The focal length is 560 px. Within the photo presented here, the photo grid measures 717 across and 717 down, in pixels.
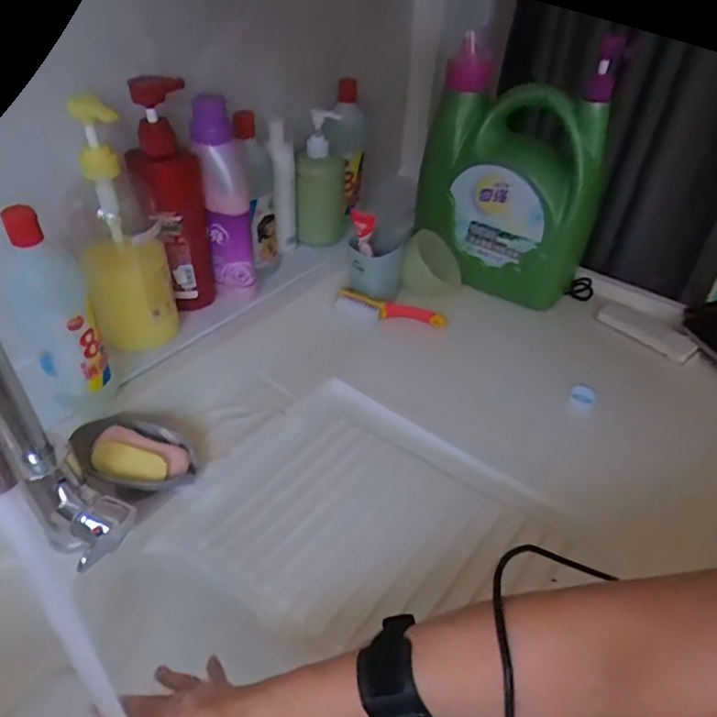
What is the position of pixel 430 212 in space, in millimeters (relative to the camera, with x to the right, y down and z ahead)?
(110, -223, 849)

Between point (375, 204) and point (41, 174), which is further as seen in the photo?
point (375, 204)

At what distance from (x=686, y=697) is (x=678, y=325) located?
2.104 feet

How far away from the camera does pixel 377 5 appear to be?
2.789ft

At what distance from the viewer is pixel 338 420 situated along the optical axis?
66.3 cm

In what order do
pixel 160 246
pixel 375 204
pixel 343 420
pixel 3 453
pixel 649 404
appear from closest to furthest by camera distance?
pixel 3 453 → pixel 160 246 → pixel 343 420 → pixel 649 404 → pixel 375 204

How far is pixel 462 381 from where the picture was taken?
80.6 cm

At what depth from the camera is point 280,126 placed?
687 millimetres

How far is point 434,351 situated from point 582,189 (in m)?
0.284

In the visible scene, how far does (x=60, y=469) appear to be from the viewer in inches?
17.84

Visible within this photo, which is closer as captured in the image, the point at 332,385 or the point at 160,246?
the point at 160,246

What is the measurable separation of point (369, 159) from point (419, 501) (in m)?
0.690

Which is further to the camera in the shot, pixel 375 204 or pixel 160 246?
pixel 375 204

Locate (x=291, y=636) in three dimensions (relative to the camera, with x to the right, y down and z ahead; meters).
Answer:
(-0.058, 0.239, 0.478)

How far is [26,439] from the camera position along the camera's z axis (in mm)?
420

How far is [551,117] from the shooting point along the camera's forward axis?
0.701m

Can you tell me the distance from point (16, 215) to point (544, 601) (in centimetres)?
47.3

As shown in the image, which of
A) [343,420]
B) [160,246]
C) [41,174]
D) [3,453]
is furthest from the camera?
[343,420]

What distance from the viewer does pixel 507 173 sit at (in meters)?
0.735

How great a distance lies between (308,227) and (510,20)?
42.3 centimetres

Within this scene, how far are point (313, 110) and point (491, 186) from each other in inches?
10.25

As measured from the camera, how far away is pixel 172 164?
59.6 centimetres

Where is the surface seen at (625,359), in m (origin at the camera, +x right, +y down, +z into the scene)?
(0.361, 0.002, 0.752)
